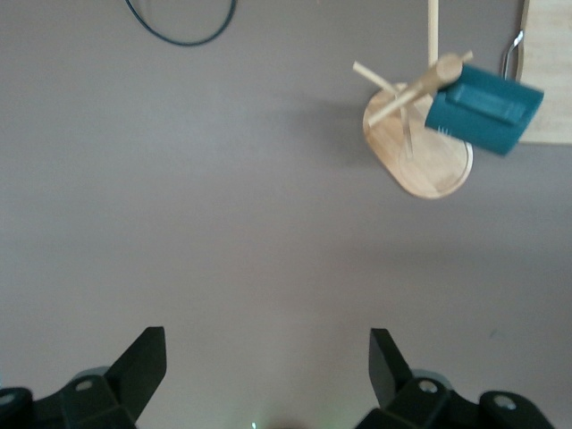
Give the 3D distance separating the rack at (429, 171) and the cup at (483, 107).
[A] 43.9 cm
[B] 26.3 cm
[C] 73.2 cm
B
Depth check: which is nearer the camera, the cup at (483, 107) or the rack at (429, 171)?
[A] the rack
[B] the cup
B
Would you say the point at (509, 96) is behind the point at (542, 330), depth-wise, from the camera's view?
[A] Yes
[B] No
B
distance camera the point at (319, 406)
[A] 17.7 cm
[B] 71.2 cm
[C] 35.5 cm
B
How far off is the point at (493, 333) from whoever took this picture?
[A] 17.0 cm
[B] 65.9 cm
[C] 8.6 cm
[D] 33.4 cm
B
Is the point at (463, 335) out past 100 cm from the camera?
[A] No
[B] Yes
A
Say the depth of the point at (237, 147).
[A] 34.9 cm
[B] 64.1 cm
B
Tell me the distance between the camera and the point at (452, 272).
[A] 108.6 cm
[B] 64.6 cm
B
